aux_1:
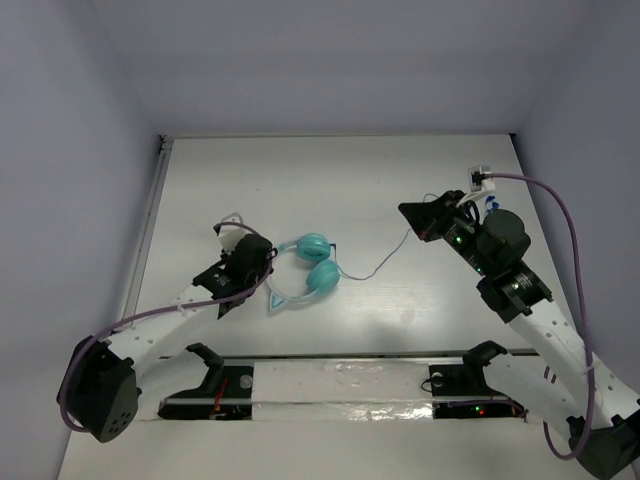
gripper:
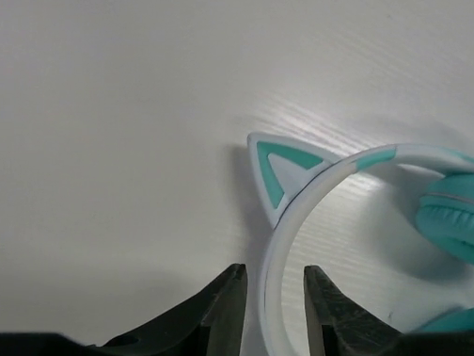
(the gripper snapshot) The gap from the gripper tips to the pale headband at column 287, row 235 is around 4cm.
